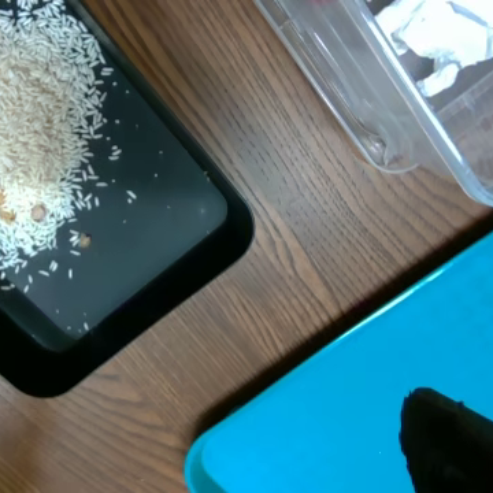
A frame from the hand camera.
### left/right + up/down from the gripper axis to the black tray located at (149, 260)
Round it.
To line the gripper up with the black tray located at (149, 260) in its own frame, it should move 3 centimetres left and 7 centimetres down.

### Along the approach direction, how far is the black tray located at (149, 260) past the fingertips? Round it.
The black tray located at (149, 260) is 19 centimetres ahead.

